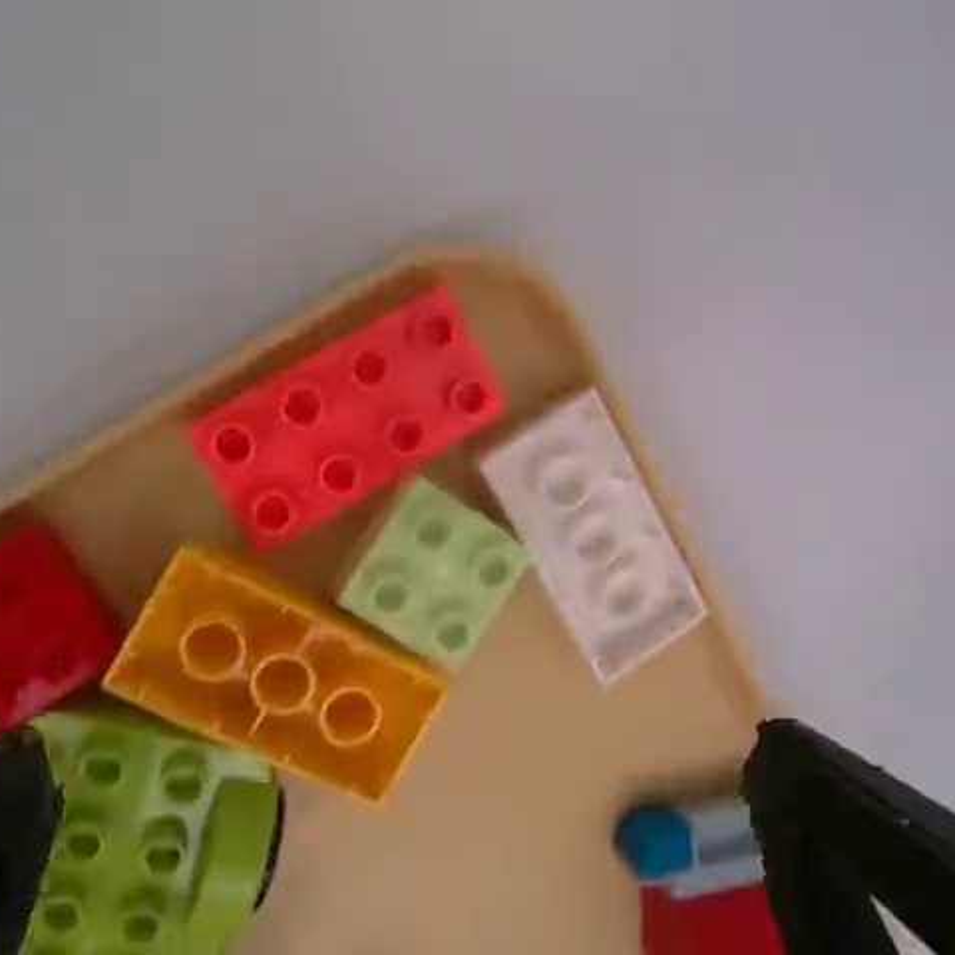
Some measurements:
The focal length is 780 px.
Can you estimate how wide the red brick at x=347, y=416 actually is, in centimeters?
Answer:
About 3 cm.
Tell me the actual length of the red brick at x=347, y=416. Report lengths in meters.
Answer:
I'd say 0.06 m.
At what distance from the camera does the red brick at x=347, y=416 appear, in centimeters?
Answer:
Estimated at 17 cm.
